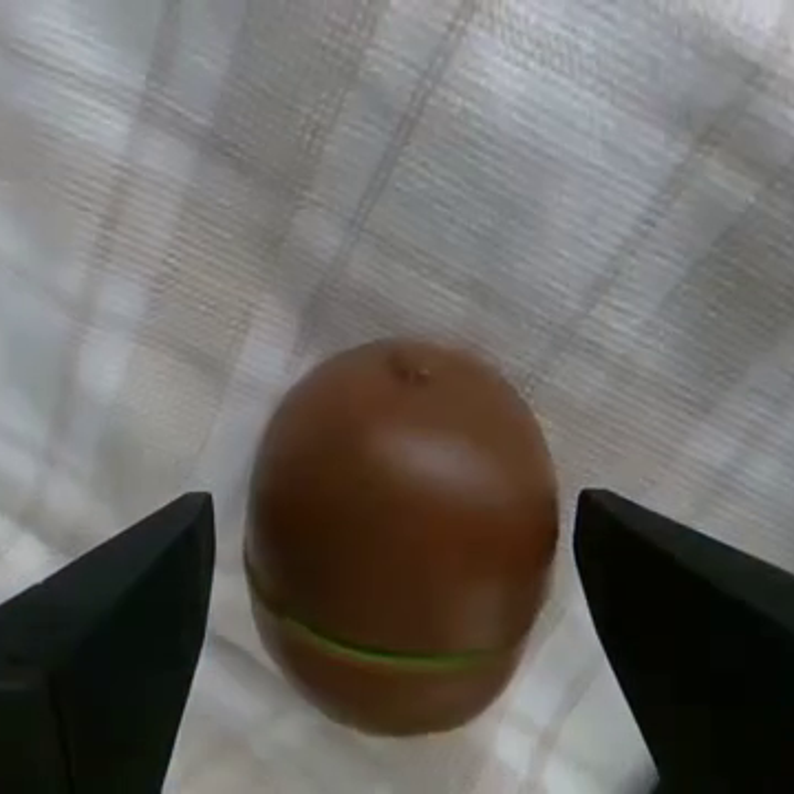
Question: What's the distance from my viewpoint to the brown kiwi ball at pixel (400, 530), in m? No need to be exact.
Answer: About 0.10 m.

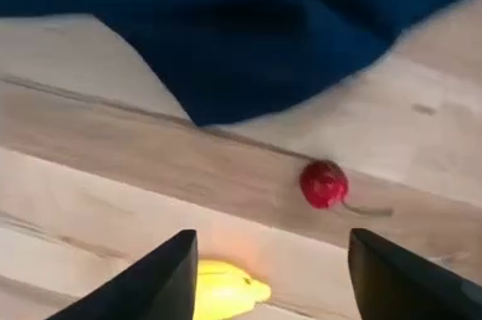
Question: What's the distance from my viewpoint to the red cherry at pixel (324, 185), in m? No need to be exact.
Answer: About 0.19 m.

